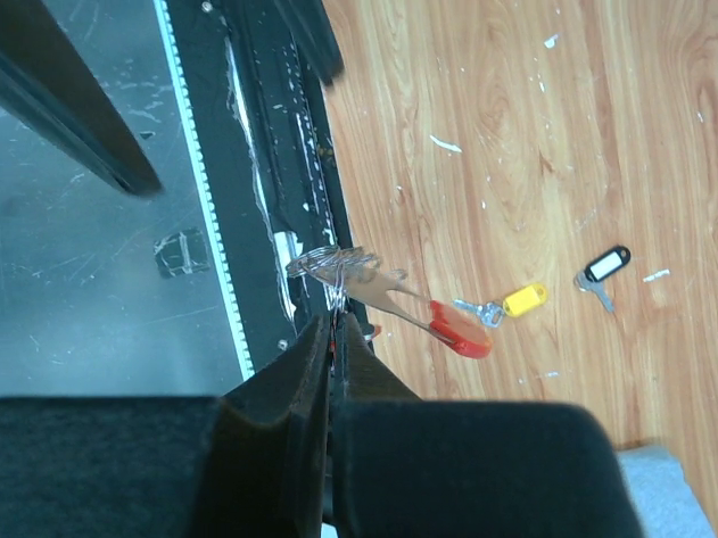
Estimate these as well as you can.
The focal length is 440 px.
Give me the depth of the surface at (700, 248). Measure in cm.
Close to 43.8 centimeters.

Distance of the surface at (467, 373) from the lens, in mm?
The surface at (467, 373) sits about 469 millimeters away.

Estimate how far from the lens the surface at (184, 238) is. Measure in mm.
Somewhere near 467 millimeters.

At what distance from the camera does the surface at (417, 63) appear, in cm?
That's 43.3 centimeters.

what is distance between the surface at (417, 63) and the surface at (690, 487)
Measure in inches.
Close to 20.6 inches.

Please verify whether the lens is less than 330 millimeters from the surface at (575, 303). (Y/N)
N

